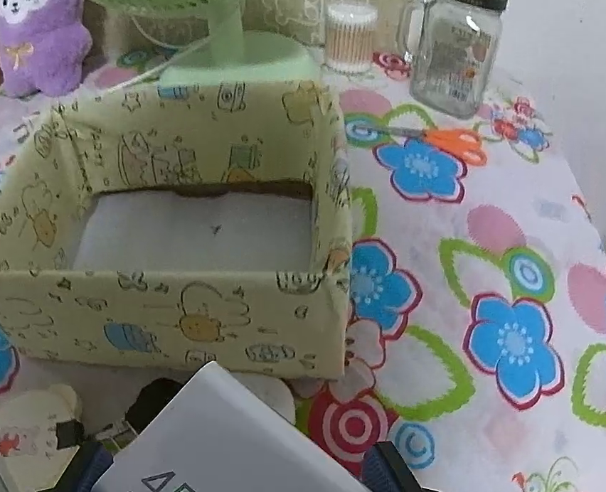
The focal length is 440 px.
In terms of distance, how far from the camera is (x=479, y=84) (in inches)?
15.49

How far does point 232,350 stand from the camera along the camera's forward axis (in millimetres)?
204

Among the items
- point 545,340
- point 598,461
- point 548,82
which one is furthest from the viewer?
point 548,82

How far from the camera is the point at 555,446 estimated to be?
22.3 cm

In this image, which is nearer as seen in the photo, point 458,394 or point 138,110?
point 458,394

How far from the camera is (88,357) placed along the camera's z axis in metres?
0.23

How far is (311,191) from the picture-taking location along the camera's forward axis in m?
0.32

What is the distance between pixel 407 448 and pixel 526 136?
0.37 m

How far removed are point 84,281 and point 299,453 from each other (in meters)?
0.12

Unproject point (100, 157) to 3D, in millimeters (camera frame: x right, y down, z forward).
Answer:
(-144, -71, 294)

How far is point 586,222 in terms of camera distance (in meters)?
0.35

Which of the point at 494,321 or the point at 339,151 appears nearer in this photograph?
the point at 339,151

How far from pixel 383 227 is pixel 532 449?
0.19 meters

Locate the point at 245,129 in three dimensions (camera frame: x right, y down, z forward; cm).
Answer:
(-3.5, -7.8, 28.1)

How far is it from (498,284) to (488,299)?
18 millimetres

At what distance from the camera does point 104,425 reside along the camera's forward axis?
8.60 inches

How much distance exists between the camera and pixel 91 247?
0.960 feet

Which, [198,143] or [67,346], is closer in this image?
[67,346]

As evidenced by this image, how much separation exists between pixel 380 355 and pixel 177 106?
202 millimetres

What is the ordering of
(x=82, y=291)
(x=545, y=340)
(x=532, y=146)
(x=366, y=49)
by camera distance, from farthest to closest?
1. (x=366, y=49)
2. (x=532, y=146)
3. (x=545, y=340)
4. (x=82, y=291)

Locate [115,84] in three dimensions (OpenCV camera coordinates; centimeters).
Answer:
(-21.0, -20.0, 46.1)

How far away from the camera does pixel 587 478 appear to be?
20.9cm

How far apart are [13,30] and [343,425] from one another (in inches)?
20.82
